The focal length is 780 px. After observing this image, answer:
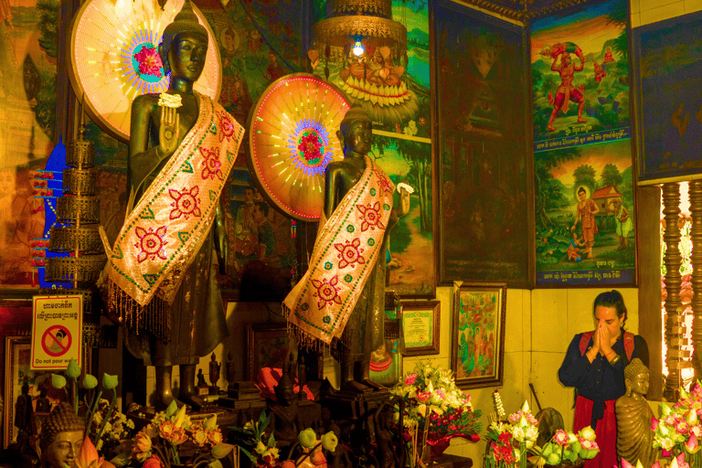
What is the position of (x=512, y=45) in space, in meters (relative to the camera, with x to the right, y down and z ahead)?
(1.71, -2.00, 8.27)

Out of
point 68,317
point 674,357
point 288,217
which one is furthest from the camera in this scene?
point 674,357

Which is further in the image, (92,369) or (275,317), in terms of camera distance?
(275,317)

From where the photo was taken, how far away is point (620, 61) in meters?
7.69

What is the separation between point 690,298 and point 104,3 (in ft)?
18.1

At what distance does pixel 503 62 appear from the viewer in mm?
8141

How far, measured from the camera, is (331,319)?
190 inches

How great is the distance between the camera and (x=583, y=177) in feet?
25.8

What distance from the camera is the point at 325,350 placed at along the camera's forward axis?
552cm

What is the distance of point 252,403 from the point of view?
431 cm

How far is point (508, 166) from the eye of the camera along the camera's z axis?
8070 mm

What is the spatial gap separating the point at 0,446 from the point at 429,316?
382 centimetres

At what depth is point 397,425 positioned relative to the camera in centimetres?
483

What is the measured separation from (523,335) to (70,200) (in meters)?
5.30

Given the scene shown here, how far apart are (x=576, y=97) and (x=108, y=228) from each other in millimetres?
5347

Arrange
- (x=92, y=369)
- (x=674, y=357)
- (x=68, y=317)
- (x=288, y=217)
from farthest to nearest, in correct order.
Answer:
(x=674, y=357) → (x=288, y=217) → (x=92, y=369) → (x=68, y=317)

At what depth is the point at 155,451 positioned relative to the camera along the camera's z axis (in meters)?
3.55

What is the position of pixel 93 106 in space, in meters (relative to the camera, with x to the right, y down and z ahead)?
(-1.61, -0.80, 4.89)

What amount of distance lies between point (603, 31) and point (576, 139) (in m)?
1.10

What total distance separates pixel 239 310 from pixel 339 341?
1018 mm

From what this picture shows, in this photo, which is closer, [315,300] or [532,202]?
[315,300]

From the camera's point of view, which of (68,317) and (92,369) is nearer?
(68,317)

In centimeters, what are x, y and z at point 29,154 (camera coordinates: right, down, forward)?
(-197, -49, 478)
